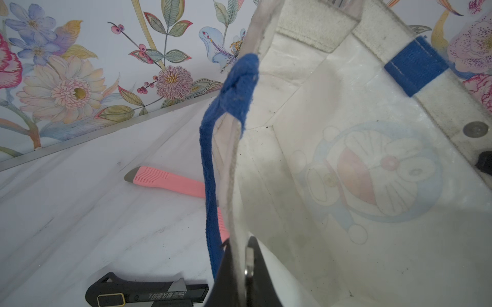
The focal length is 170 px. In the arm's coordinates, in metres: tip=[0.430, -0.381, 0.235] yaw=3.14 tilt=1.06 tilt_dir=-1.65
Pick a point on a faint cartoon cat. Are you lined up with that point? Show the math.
Faint cartoon cat: pixel (372, 170)
Spot straight below the gripper: (225, 263)
Error right in the picture: about 0.174 m
Error up in the picture: about 0.089 m
Picture right, in the arm's axes = (cos(yaw), sin(yaw)) = (cos(3.14), sin(3.14)) = (-1.000, 0.002)
Picture up, in the arm's axes = (-sin(yaw), cos(yaw)) = (-0.002, -1.000)
Move = error right * picture right + error up * picture up = 0.174 * (-1.000, 0.002) + 0.089 * (-0.002, -1.000) = (-0.174, -0.089) m
Target = tip + move = (0.430, -0.381) + (-0.174, -0.089) = (0.256, -0.470) m
Length of the move = sqrt((-0.174)^2 + (-0.089)^2) = 0.195 m
Lined up (within 0.02 m)? 0.195 >= 0.02, so no
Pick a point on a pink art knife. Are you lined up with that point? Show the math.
Pink art knife: pixel (165, 181)
Spot straight below the gripper: (225, 263)
Error right in the picture: about -0.117 m
Error up in the picture: about 0.120 m
Picture right, in the arm's axes = (cos(yaw), sin(yaw)) = (cos(3.14), sin(3.14)) = (-1.000, 0.002)
Picture up, in the arm's axes = (-sin(yaw), cos(yaw)) = (-0.002, -1.000)
Move = error right * picture right + error up * picture up = -0.117 * (-1.000, 0.002) + 0.120 * (-0.002, -1.000) = (0.117, -0.120) m
Target = tip + move = (0.430, -0.381) + (0.117, -0.120) = (0.547, -0.501) m
Length of the move = sqrt(0.117^2 + (-0.120)^2) = 0.168 m
Lined up (within 0.02 m)? 0.168 >= 0.02, so no
